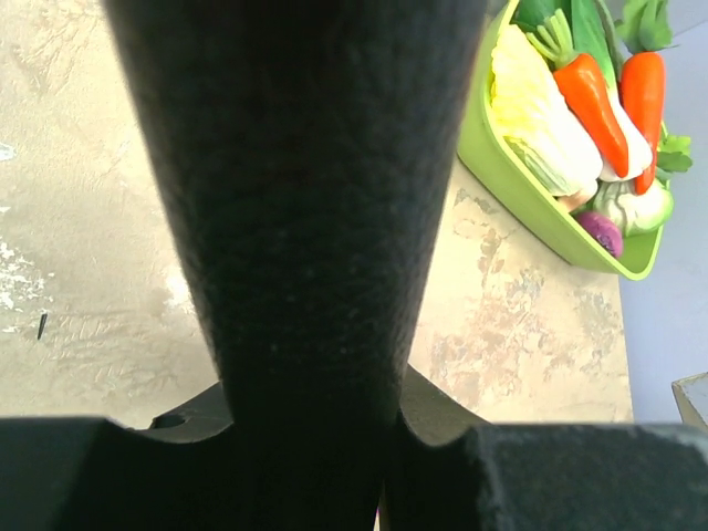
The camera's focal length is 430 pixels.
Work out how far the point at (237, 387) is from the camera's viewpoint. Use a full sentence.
In this image, the depth of the point at (237, 387) is roughly 0.074m.
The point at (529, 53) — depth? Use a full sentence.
The depth of the point at (529, 53) is 0.421m.
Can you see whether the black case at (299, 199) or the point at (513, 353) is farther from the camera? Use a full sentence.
Between the point at (513, 353) and the black case at (299, 199), the one that lies farther from the camera is the point at (513, 353).
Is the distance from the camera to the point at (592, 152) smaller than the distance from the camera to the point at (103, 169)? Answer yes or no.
No
